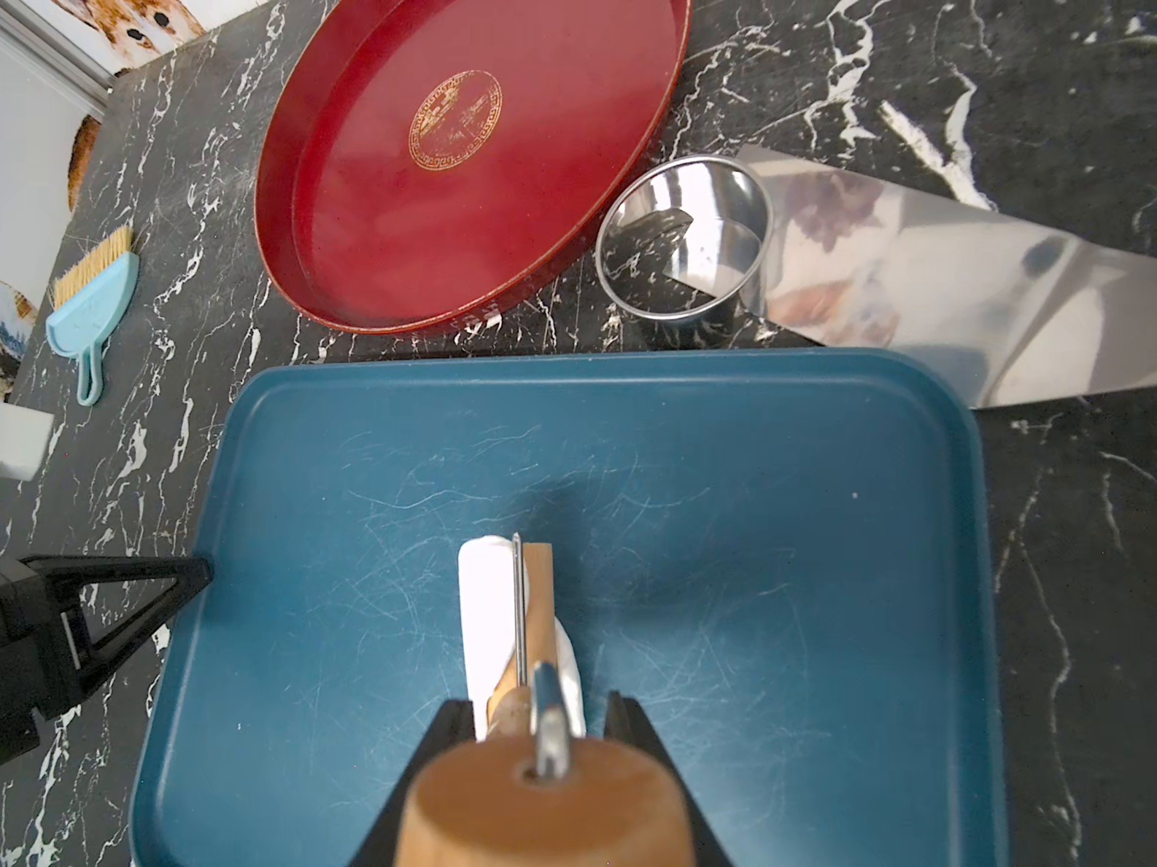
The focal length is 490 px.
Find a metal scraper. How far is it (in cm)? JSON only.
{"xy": [961, 289], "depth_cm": 18.8}
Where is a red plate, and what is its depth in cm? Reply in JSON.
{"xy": [393, 189], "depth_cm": 33.1}
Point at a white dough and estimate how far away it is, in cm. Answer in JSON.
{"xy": [485, 607], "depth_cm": 16.8}
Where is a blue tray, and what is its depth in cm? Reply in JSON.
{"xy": [773, 491], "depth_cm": 19.4}
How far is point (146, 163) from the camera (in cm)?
48.6
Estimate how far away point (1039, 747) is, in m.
0.151
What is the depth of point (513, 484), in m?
0.241
